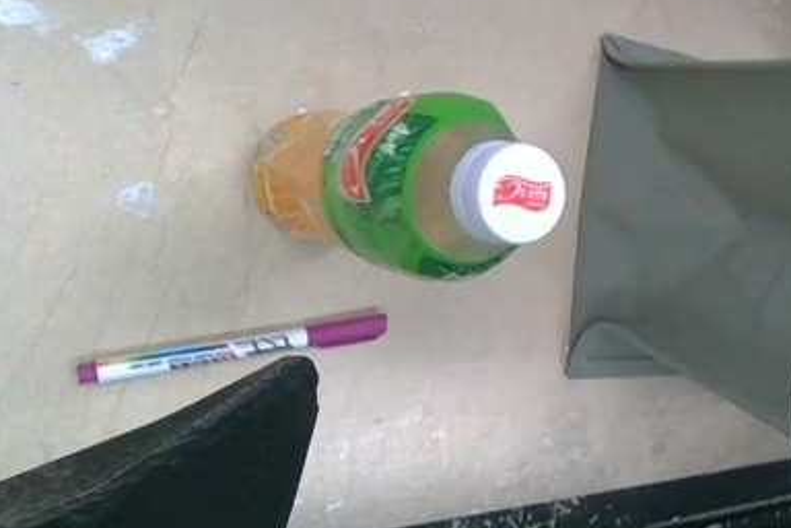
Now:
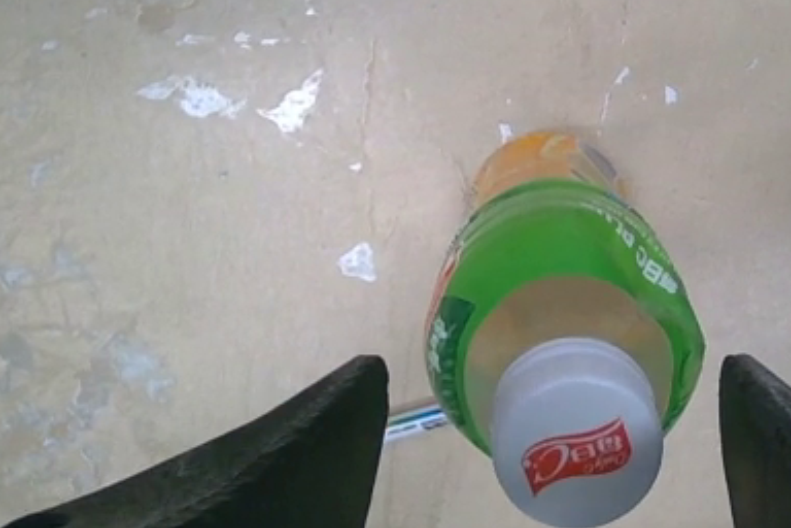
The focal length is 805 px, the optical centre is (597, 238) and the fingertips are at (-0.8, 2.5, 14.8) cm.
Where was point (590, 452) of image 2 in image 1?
[529, 194]
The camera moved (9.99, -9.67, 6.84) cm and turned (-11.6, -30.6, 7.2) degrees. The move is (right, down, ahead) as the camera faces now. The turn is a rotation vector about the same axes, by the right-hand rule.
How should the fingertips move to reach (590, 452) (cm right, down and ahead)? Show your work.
In image 1: (529, 194)
Lens distortion: small
With the camera's turn undone = (529, 194) rotated by (11.6, 30.6, -7.2) degrees = (974, -11)
Parallax in y = -11 - 452 = -463 px
Pixels from centre = -11 - 238 = -249 px
Depth = (focal length · move down - pixels from centre · move ahead) / parallax = (805 · (-9.67) - (-249) · 6.84) / (-463) = (-7784.35 - (-1703.16)) / (-463) = -6081.19 / (-463) = 13.1 cm
Right of the camera = (x - centre x) · depth / focal length = (590 - 597) · 13.1 / 805 = -0.1 cm
Down from the camera = (y - centre y) · depth / focal length = (452 - 238) · 13.1 / 805 = 3.5 cm
Offset = (right, down, depth) - fingertips = (-0.1, 3.5, 13.1) - (-0.8, 2.5, 14.8) = (0.7, 1.0, -1.7) cm
Would the fingertips close on that exact spot? yes
